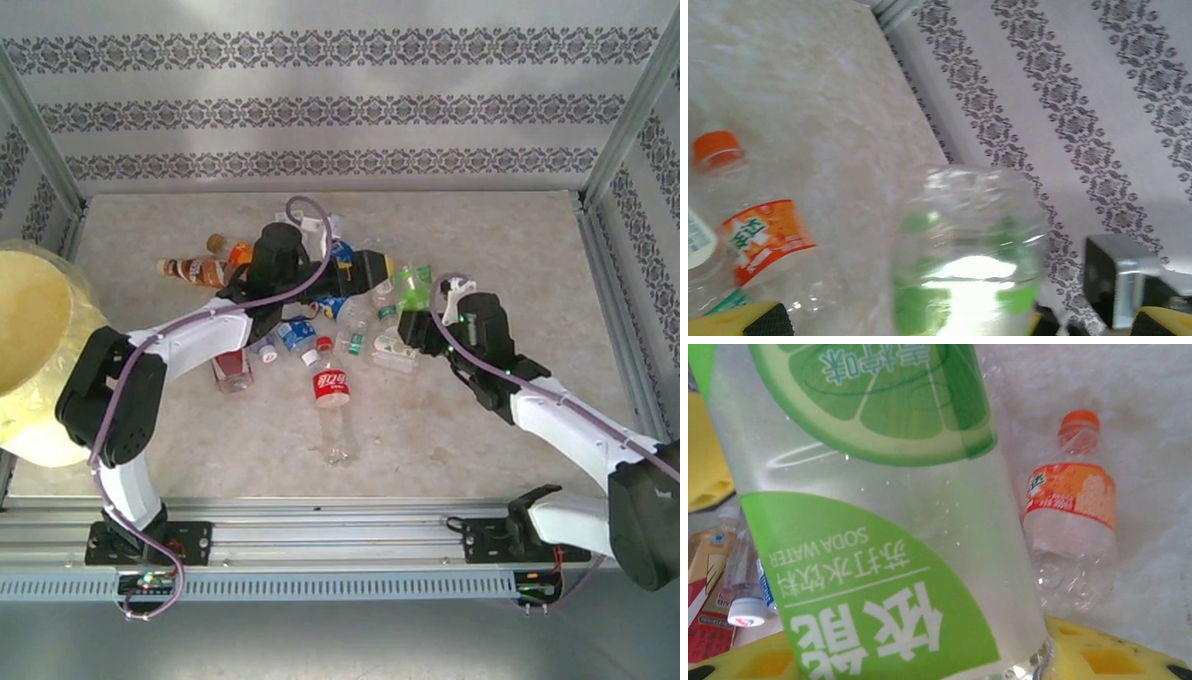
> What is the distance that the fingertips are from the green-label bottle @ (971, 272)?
~0.028 m
